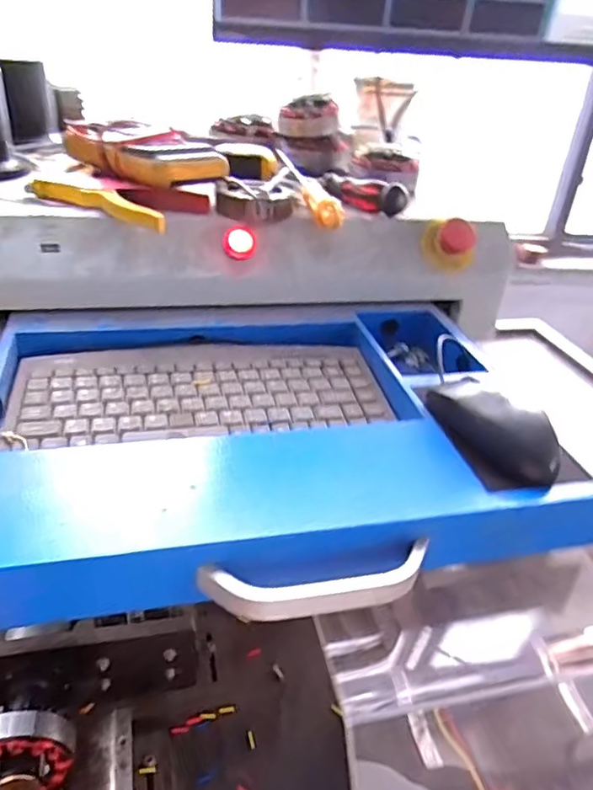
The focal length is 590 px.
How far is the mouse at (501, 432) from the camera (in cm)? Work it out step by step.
Edges: (427, 390), (560, 468)
Actual size parallel to the image plane ≈ 11.0 cm
Apparent size = sqrt((560 - 427)^2 + (468 - 390)^2) = 154 px
Depth = focal length * actual size / apparent size = 590 * 11.0 / 154 = 42.1 cm
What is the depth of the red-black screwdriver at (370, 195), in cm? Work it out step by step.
Edges: (321, 184), (410, 198)
Actual size parallel to the image plane ≈ 9.7 cm
Apparent size = sqrt((410 - 321)^2 + (198 - 184)^2) = 90 px
Depth = focal length * actual size / apparent size = 590 * 9.7 / 90 = 63.6 cm
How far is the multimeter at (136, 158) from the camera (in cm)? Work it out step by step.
Edges: (62, 140), (230, 170)
Actual size parallel to the image plane ≈ 17.6 cm
Apparent size = sqrt((230 - 62)^2 + (170 - 140)^2) = 171 px
Depth = focal length * actual size / apparent size = 590 * 17.6 / 171 = 60.7 cm
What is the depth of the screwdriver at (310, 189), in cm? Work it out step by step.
Edges: (280, 149), (334, 229)
Actual size parallel to the image plane ≈ 10.7 cm
Apparent size = sqrt((334 - 280)^2 + (229 - 149)^2) = 97 px
Depth = focal length * actual size / apparent size = 590 * 10.7 / 97 = 65.1 cm
